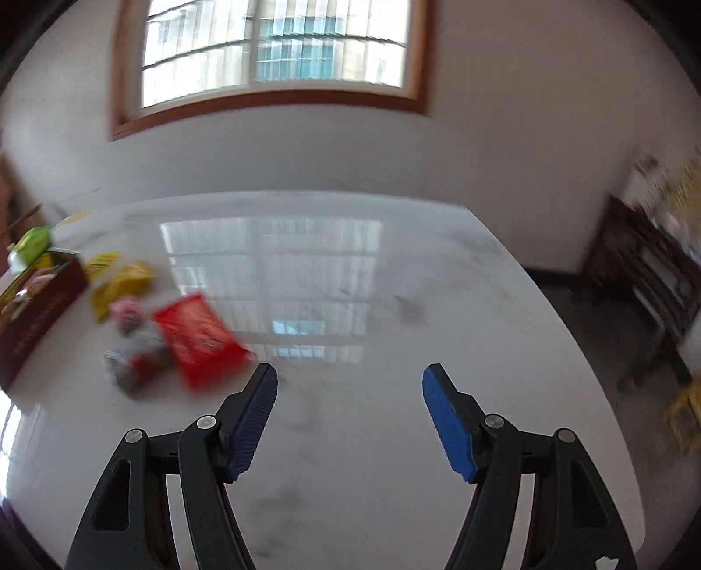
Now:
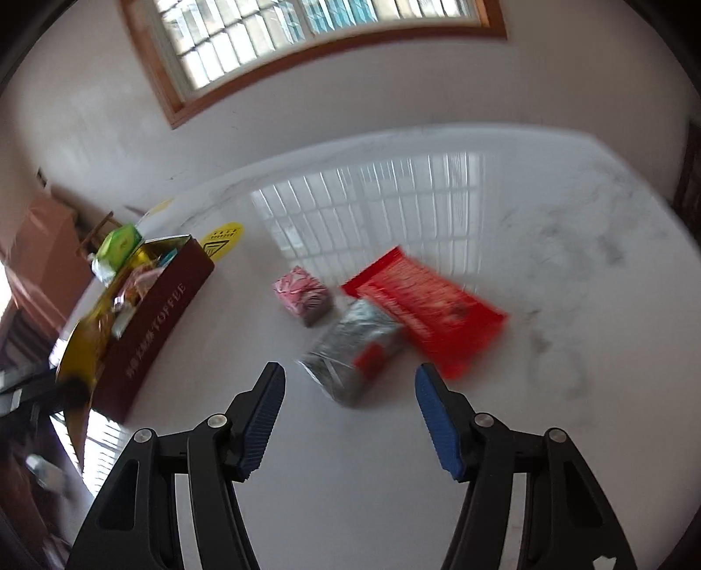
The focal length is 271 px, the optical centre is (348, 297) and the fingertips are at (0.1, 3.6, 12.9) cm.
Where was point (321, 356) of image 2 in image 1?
[116, 356]
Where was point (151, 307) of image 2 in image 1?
[38, 305]
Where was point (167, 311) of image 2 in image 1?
[48, 312]
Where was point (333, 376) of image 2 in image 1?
[116, 371]
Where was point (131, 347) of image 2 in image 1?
[20, 333]
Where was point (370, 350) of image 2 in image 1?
[142, 357]
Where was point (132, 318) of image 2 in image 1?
[24, 310]
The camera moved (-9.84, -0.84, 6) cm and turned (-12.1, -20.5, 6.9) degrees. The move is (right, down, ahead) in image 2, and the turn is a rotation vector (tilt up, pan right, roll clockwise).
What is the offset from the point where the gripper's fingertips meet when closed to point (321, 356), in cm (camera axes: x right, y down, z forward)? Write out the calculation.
Same point in image 1: (116, 356)
Lens distortion: too large to triangulate
Depth ~ 15.4 cm
Right of the camera = (x - centre x) * depth / focal length = (321 - 348) * 15.4 / 271 = -1.5 cm
Down from the camera = (y - centre y) * depth / focal length = (356 - 297) * 15.4 / 271 = 3.4 cm
Offset = (right, down, depth) - fingertips = (-1.5, 3.4, 15.4) - (0.1, 3.6, 12.9) = (-1.6, -0.2, 2.5) cm
Would the fingertips close on that exact spot? no
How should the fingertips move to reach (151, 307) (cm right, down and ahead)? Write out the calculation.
Same point in image 1: (38, 305)
Lens distortion: too large to triangulate
Depth ~ 22.6 cm
Right of the camera ~ -20.5 cm
Down from the camera ~ 1.0 cm
Offset = (right, down, depth) - fingertips = (-20.5, 1.0, 22.6) - (0.1, 3.6, 12.9) = (-20.6, -2.6, 9.7) cm
Would the fingertips close on that exact spot? no
